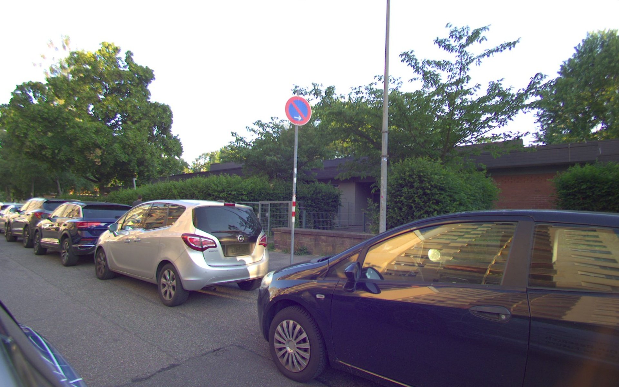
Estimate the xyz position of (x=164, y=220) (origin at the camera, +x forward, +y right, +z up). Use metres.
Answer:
(5.13, -2.24, -0.43)

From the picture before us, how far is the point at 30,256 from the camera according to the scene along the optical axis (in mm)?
9148

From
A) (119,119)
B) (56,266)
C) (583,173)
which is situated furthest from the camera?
(119,119)

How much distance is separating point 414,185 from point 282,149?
7.81 meters

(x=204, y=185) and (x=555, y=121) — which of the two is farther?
(x=555, y=121)

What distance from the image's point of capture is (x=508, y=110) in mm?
9200

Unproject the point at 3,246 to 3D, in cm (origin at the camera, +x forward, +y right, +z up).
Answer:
(1125, -1053, -185)

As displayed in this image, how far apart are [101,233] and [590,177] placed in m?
14.6

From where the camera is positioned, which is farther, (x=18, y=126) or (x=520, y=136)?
(x=18, y=126)

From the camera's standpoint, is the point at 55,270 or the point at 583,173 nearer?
the point at 55,270

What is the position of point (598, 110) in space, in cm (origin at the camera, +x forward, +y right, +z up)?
(3633, 3322, 902)

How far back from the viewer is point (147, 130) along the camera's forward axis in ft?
73.2

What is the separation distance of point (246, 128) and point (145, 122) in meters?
10.1

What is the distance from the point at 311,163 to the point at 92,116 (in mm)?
16769

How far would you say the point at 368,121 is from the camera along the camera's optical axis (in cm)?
994

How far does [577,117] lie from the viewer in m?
37.9

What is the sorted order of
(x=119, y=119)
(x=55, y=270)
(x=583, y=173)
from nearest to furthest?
(x=55, y=270)
(x=583, y=173)
(x=119, y=119)

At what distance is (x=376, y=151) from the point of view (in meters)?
12.5

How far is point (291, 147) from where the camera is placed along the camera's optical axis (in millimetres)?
15502

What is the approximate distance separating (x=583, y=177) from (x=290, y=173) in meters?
12.1

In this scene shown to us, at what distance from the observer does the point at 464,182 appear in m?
8.23

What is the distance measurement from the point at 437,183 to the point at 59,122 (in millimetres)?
22685

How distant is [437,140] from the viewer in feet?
31.9
